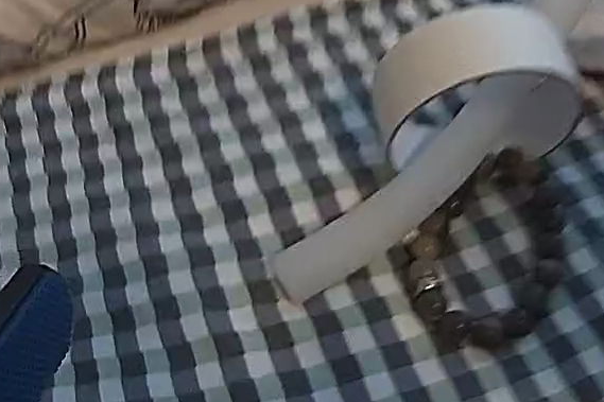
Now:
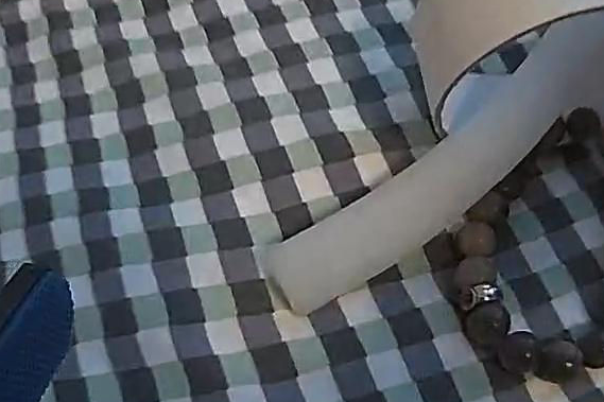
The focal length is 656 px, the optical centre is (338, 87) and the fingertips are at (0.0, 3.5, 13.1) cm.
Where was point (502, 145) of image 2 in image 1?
[443, 178]
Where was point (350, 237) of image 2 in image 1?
[332, 247]
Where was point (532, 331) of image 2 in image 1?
[466, 310]
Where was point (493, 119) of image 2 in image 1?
[434, 159]
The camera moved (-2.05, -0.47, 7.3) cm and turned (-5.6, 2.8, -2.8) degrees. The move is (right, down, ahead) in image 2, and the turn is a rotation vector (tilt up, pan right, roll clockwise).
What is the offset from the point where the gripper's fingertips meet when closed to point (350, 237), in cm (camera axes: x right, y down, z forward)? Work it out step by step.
In image 1: (332, 247)
Lens distortion: small
Corrected for the turn = (332, 247) rotated by (5.6, -2.8, 2.8) degrees = (294, 179)
Shift in y = 179 - 237 = -58 px
Pixels from centre = 179 - 87 = 92 px
Depth = (focal length * move down - pixels from centre * move ahead) / shift = (656 * (-0.47) - 92 * 7.3) / (-58) = (-308.32 - 671.6) / (-58) = -979.92 / (-58) = 16.9 cm
Right of the camera = (x - centre x) * depth / focal length = (350 - 338) * 16.9 / 656 = 0.3 cm
Down from the camera = (y - centre y) * depth / focal length = (237 - 87) * 16.9 / 656 = 3.9 cm
From the fingertips = (right, down, depth) - fingertips = (0.3, 3.9, 16.9) - (0.0, 3.5, 13.1) = (0.3, 0.4, 3.8) cm
Between the fingers? no
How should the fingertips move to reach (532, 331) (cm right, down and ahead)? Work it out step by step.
In image 1: (466, 310)
Lens distortion: too large to triangulate
Estimated depth ≈ 16.7 cm
Right of the camera ≈ 5.4 cm
Down from the camera ≈ 6.8 cm
From the fingertips = (right, down, depth) - fingertips = (5.4, 6.8, 16.7) - (0.0, 3.5, 13.1) = (5.4, 3.3, 3.6) cm
Between the fingers? no
